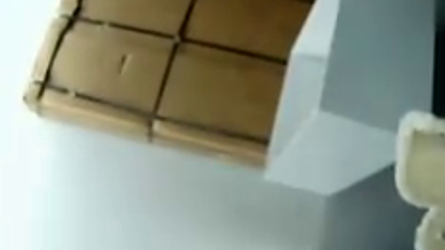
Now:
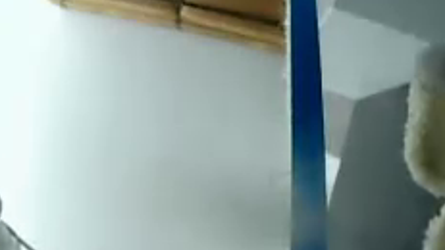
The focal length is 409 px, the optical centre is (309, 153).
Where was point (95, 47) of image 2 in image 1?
[71, 156]
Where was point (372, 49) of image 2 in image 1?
[348, 142]
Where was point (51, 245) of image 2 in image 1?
out of view
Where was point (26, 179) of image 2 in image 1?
out of view
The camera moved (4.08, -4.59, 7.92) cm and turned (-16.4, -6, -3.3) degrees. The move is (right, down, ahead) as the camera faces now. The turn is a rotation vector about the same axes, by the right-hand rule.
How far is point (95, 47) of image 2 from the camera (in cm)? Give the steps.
In image 1: (71, 156)
Lens distortion: too large to triangulate
Depth ≈ 140.0 cm
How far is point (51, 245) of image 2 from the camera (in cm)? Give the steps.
In image 1: out of view, so can't triangulate
Depth ≈ 139.8 cm
